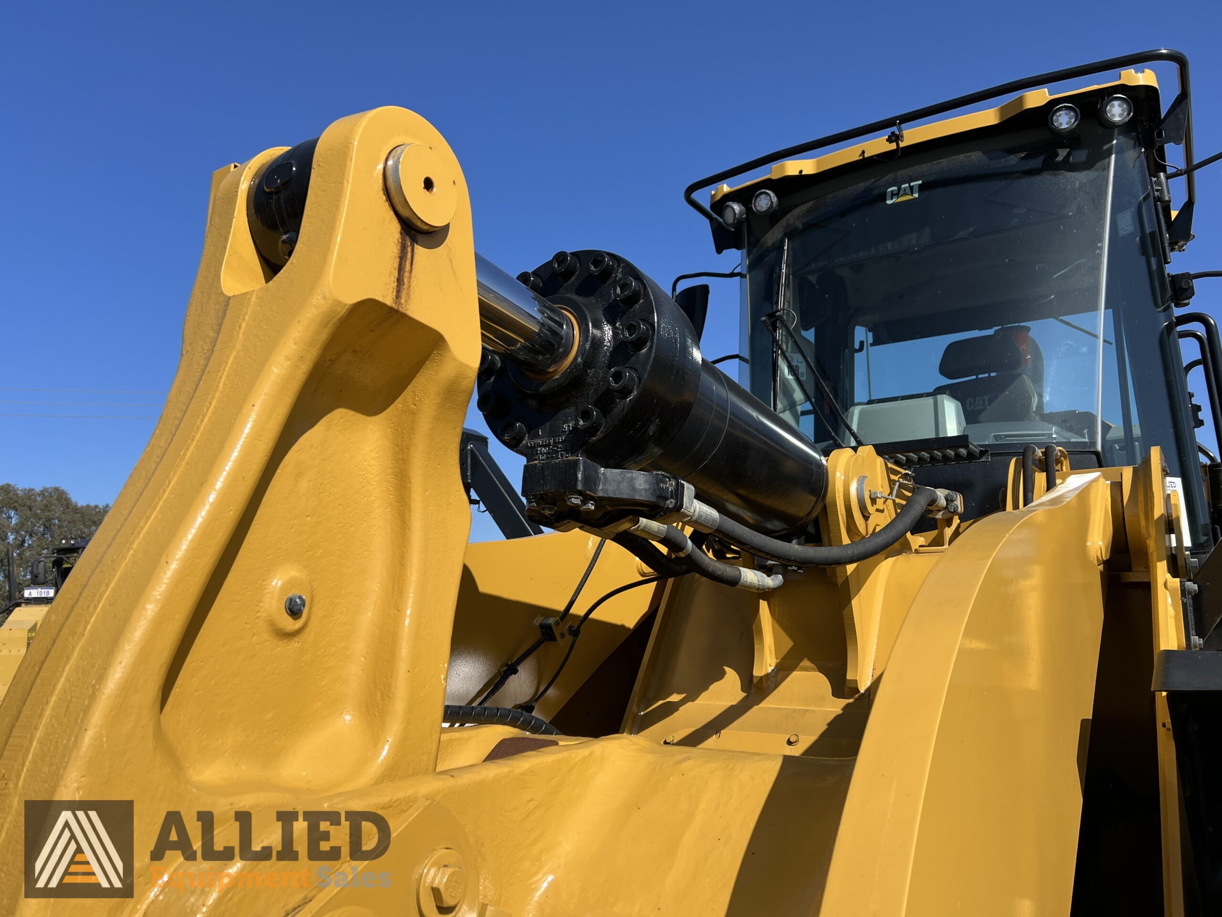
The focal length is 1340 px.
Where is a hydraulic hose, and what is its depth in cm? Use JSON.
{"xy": [830, 550], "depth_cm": 286.8}
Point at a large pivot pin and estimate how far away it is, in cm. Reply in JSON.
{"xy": [420, 187], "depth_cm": 207.7}
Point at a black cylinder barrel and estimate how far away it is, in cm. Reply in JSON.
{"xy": [651, 401], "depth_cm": 244.6}
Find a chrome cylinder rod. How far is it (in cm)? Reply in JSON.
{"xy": [521, 321], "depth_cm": 233.2}
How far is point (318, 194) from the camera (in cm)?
200.8
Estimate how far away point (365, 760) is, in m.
2.039
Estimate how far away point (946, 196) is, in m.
4.207
